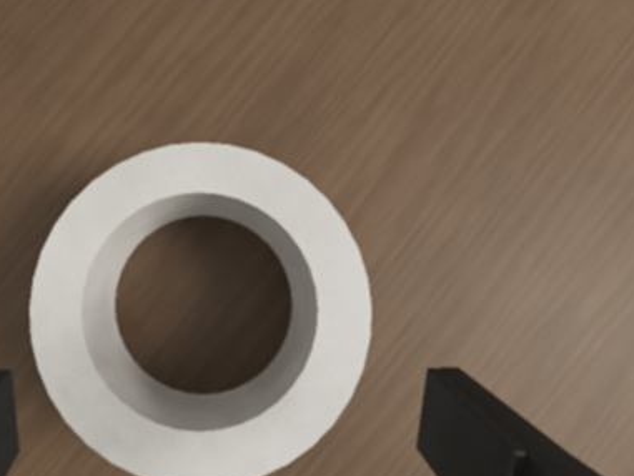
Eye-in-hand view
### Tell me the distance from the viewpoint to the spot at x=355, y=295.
5.9 inches

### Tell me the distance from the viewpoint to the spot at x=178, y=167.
5.5 inches

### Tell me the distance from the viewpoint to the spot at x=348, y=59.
8.3 inches

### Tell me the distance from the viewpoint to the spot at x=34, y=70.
6.9 inches

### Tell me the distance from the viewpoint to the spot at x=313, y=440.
5.5 inches

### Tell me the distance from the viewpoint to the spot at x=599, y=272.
8.9 inches

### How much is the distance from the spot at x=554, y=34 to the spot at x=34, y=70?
9.2 inches

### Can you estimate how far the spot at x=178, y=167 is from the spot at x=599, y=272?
7.2 inches

